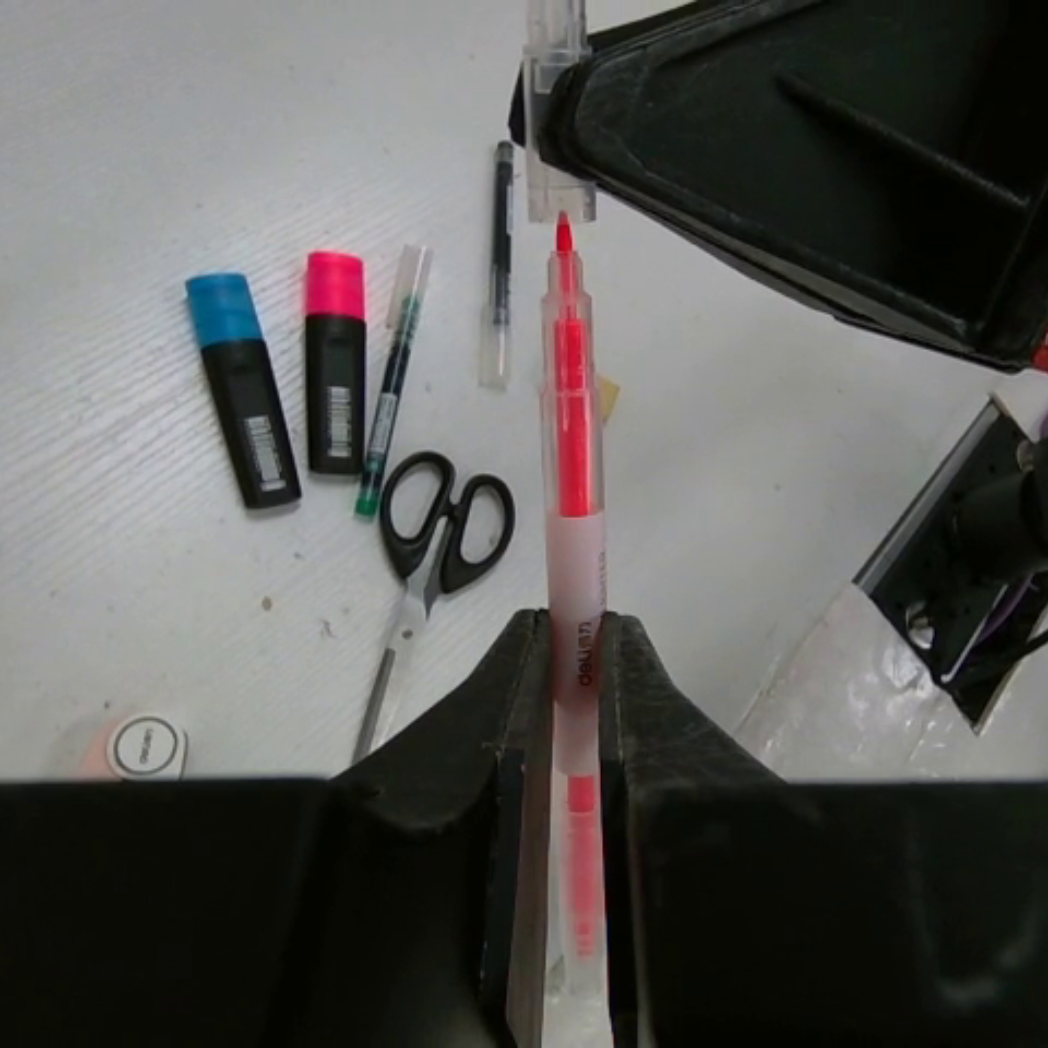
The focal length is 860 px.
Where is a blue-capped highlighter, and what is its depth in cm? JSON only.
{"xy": [221, 300], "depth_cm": 36.9}
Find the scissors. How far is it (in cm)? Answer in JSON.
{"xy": [439, 573], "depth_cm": 39.9}
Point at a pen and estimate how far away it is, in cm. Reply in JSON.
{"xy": [405, 306], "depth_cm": 42.0}
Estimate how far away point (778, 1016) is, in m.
0.030
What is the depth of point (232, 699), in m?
0.351
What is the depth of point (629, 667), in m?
0.113
